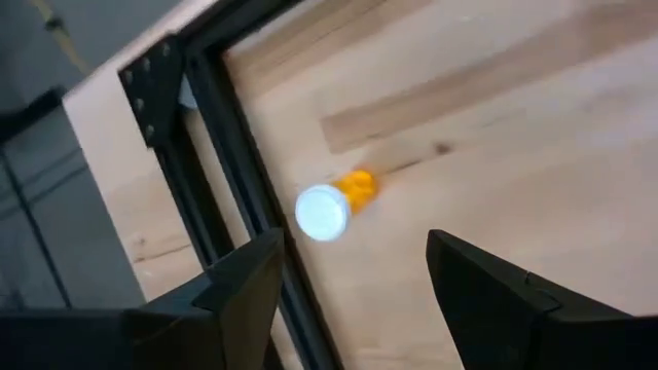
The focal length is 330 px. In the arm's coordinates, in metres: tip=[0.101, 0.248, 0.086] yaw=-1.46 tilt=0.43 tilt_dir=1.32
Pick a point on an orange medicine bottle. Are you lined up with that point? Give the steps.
Orange medicine bottle: at (354, 189)
Where the gripper would land: (412, 190)
Error right in the picture: about -0.028 m
Error up in the picture: about 0.003 m
Picture right, in the arm's axes = (cos(yaw), sin(yaw)) = (cos(-1.46), sin(-1.46)) = (0.111, -0.994)
Picture up, in the arm's axes = (-sin(yaw), cos(yaw)) = (0.994, 0.111)
Move = error right * picture right + error up * picture up = -0.028 * (0.111, -0.994) + 0.003 * (0.994, 0.111) = (0.000, 0.028) m
New position = tip + move = (0.101, 0.248) + (0.000, 0.028) = (0.101, 0.276) m
Distance to move = sqrt(0.000^2 + 0.028^2) = 0.028 m
Lined up (within 0.02 m)? 0.028 >= 0.02, so no
